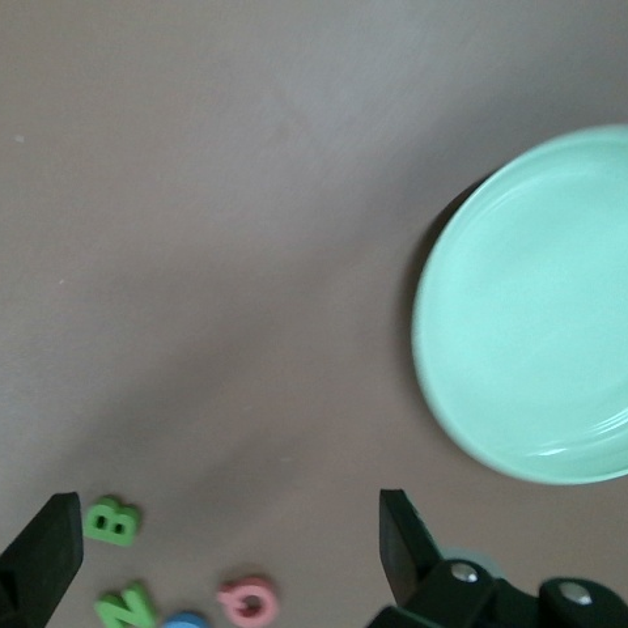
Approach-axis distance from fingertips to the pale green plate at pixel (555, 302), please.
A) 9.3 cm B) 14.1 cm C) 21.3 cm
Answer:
B
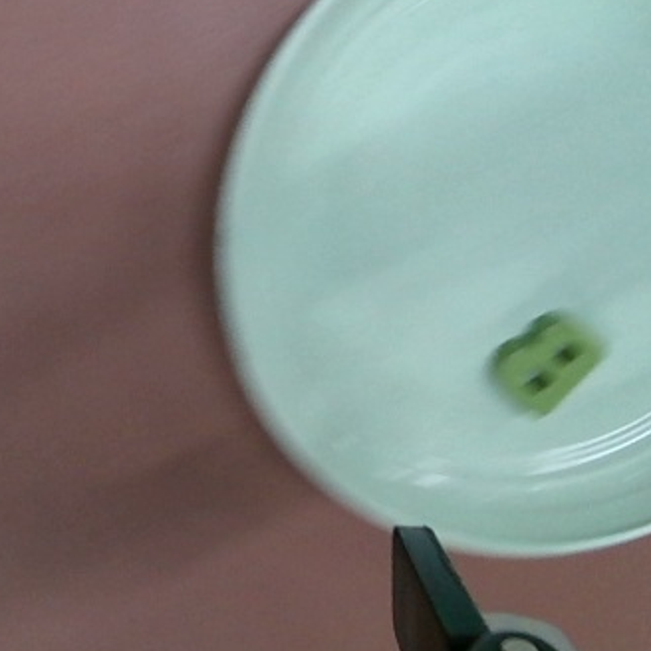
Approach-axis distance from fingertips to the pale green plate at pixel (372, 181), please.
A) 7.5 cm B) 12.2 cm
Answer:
A
